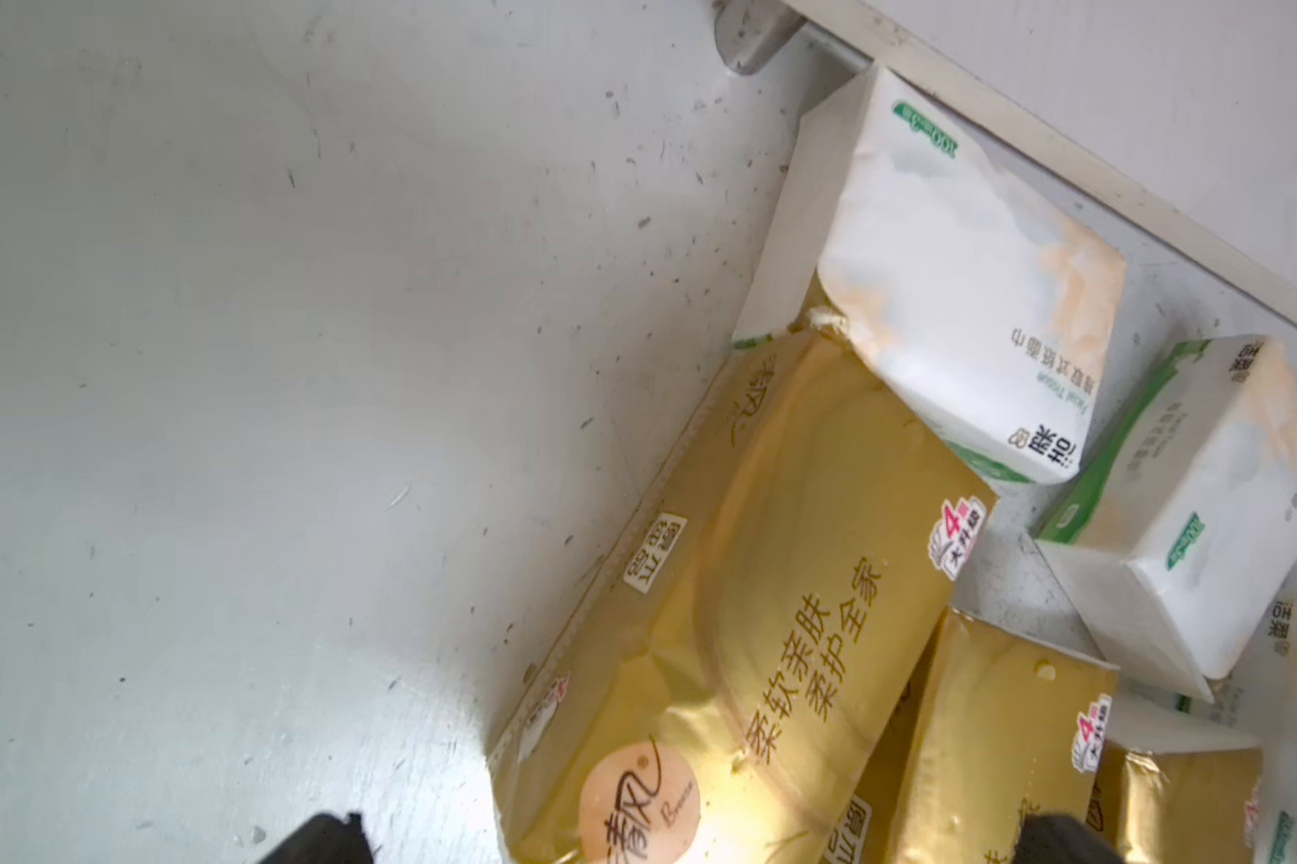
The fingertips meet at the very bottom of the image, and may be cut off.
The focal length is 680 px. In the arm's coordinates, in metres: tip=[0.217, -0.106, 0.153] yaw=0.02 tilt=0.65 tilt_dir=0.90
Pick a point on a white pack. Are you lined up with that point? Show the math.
White pack: at (1176, 534)
Spot straight below the gripper: (505, 634)
Offset right in the image ≈ 0.260 m
Offset up in the image ≈ 0.024 m
Image right, in the arm's axes = (cos(yaw), sin(yaw)) = (cos(0.02), sin(0.02)) = (1.000, 0.020)
Image up, in the arm's axes = (-sin(yaw), cos(yaw)) = (-0.020, 1.000)
Move = offset right × image right + offset up × image up = 0.260 × (1.000, 0.020) + 0.024 × (-0.020, 1.000) = (0.260, 0.029) m
Target = tip + move = (0.217, -0.106) + (0.260, 0.029) = (0.477, -0.077) m
Distance to move = √(0.260² + 0.029²) = 0.262 m
Lined up (within 0.02 m)? 0.262 ≥ 0.02, so no
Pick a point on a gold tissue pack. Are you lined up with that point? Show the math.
Gold tissue pack: at (687, 738)
Spot straight below the gripper: (505, 634)
Offset right in the image ≈ 0.032 m
Offset up in the image ≈ -0.014 m
Image right, in the arm's axes = (cos(yaw), sin(yaw)) = (cos(0.02), sin(0.02)) = (1.000, 0.020)
Image up, in the arm's axes = (-sin(yaw), cos(yaw)) = (-0.020, 1.000)
Move = offset right × image right + offset up × image up = 0.032 × (1.000, 0.020) + (-0.014) × (-0.020, 1.000) = (0.032, -0.013) m
Target = tip + move = (0.217, -0.106) + (0.032, -0.013) = (0.249, -0.119) m
Distance to move = √(0.032² + (-0.013)²) = 0.035 m
Lined up (within 0.02 m)? 0.035 ≥ 0.02, so no
